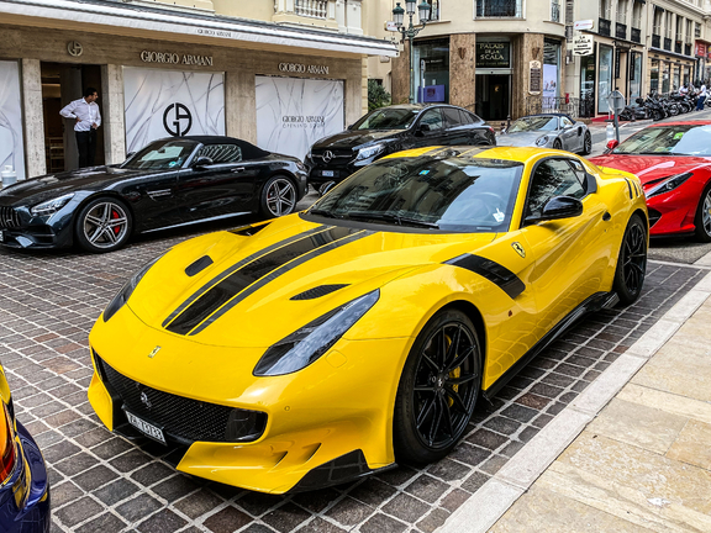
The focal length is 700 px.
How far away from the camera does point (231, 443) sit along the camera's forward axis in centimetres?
274

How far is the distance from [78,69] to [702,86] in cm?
3885

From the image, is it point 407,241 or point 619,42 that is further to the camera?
point 619,42

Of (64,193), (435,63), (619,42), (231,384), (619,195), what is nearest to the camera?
(231,384)

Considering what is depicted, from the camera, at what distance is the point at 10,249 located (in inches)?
344

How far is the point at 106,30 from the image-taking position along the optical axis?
46.5 ft

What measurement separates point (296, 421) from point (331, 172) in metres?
10.2

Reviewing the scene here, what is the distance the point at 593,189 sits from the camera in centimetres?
521

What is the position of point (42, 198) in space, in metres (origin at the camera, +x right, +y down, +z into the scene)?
(-3.60, -0.79, 8.10)

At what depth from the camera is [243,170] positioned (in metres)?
10.1

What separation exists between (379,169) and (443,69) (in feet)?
104

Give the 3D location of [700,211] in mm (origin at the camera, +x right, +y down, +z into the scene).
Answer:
(4040, -643, 8087)

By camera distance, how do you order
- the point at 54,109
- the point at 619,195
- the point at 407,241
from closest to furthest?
the point at 407,241
the point at 619,195
the point at 54,109

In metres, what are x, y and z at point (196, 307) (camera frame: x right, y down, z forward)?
(-0.76, 0.20, 3.34)

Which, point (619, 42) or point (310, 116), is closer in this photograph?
point (310, 116)

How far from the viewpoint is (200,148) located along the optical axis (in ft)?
31.8

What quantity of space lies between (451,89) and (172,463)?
32995 millimetres

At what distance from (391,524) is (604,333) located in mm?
2963

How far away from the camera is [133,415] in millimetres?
3102

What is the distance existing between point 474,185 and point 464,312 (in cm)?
121

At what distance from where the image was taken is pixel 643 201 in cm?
586

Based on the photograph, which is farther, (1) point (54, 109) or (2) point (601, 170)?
(1) point (54, 109)

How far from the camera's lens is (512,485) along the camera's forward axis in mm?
3022
